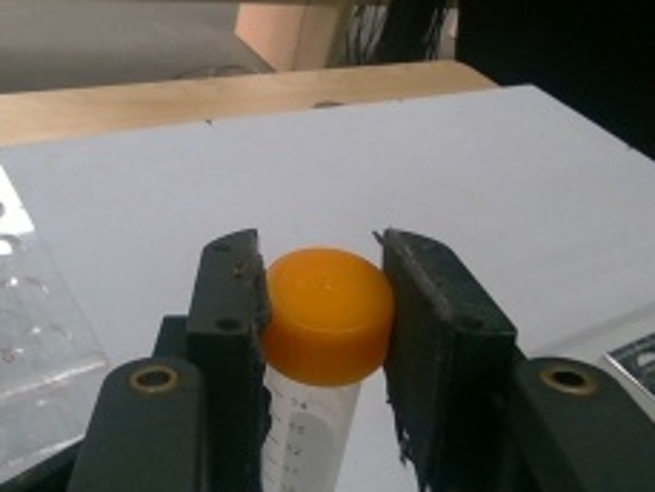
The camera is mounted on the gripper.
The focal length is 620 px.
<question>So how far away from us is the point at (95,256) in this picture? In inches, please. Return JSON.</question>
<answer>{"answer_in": 12.6}</answer>
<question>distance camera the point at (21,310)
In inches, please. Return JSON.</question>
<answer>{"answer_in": 7.6}</answer>
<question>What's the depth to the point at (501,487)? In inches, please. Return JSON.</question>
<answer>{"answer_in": 3.1}</answer>
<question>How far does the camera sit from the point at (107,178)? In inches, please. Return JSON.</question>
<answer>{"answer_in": 14.8}</answer>
